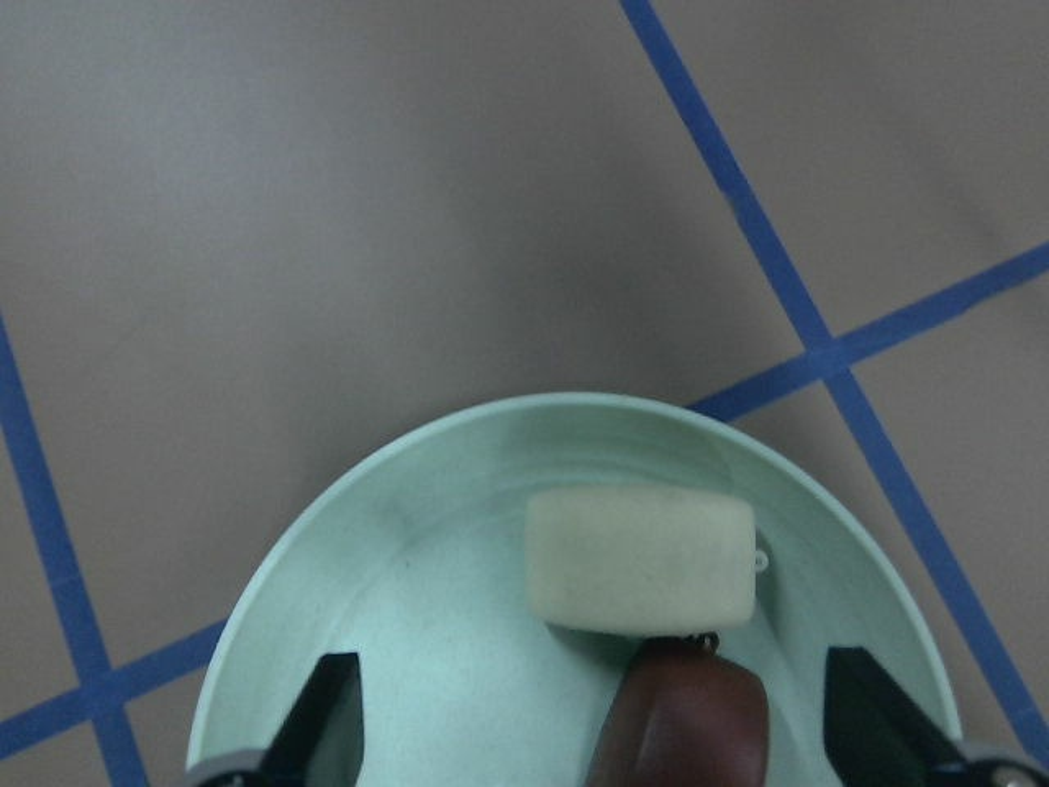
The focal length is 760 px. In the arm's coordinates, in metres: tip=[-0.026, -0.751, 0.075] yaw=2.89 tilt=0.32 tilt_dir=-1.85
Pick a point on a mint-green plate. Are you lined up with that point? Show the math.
Mint-green plate: at (399, 569)
Going straight down, the gripper lands at: (570, 638)
Gap right in the image ≈ -0.050 m
Gap up in the image ≈ 0.020 m
Image right, in the arm's axes = (cos(yaw), sin(yaw)) = (cos(2.89), sin(2.89)) = (-0.969, 0.249)
Image up, in the arm's axes = (-sin(yaw), cos(yaw)) = (-0.249, -0.969)
Move = gap right × image right + gap up × image up = -0.050 × (-0.969, 0.249) + 0.020 × (-0.249, -0.969) = (0.043, -0.032) m
Goal = tip + move = (-0.026, -0.751) + (0.043, -0.032) = (0.017, -0.783) m
Distance to move = √(0.043² + (-0.032)²) = 0.054 m
Lined up (within 0.02 m)? 0.054 ≥ 0.02, so no
